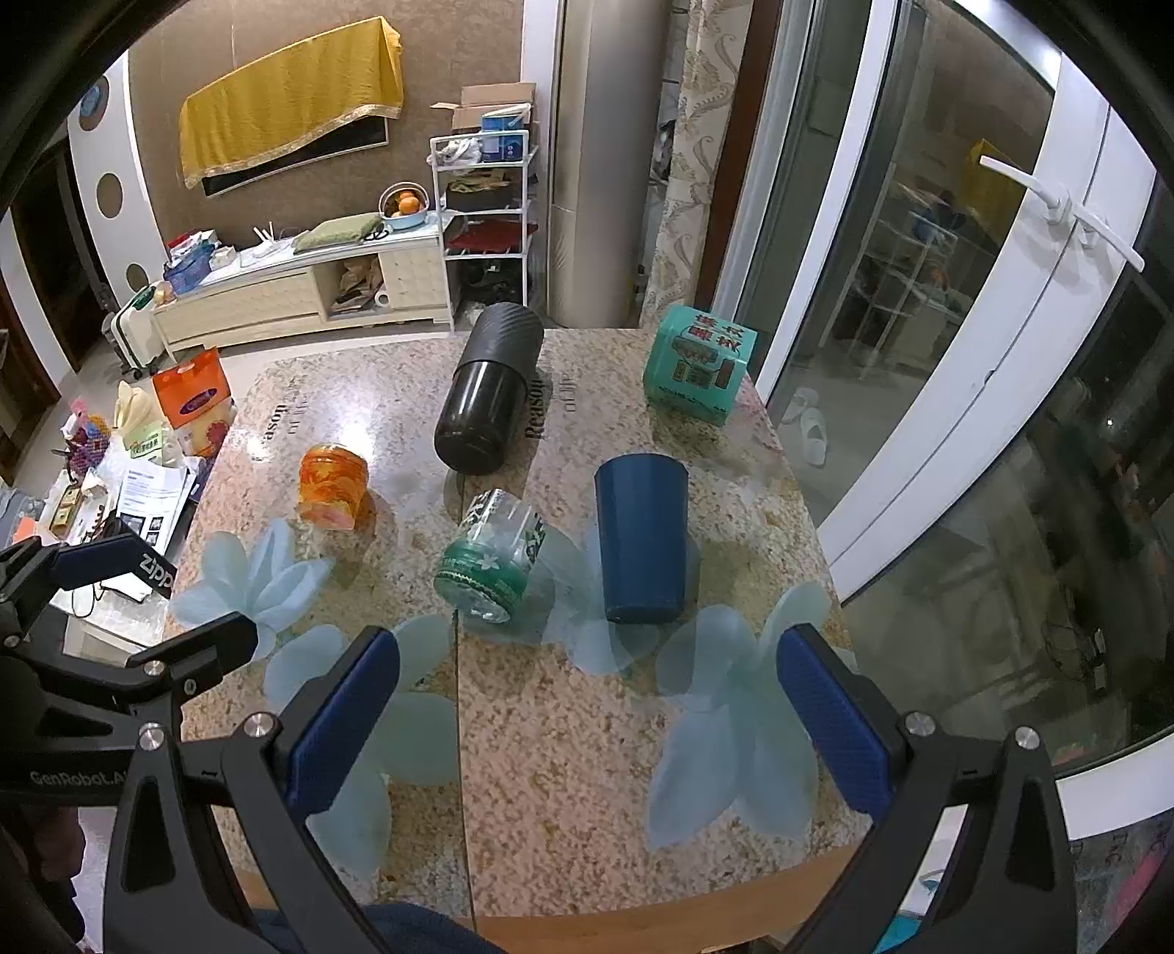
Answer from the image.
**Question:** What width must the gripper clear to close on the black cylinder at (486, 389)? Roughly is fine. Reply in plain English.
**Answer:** Width-wise, the black cylinder at (486, 389) comes in at 7 cm.

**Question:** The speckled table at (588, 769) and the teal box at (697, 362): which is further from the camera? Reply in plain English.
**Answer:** Of the speckled table at (588, 769) and the teal box at (697, 362), the one farther from the camera is the teal box.

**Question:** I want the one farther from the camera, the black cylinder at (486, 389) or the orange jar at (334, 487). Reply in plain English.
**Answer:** Given the black cylinder at (486, 389) and the orange jar at (334, 487), the farther one from the lens is the black cylinder.

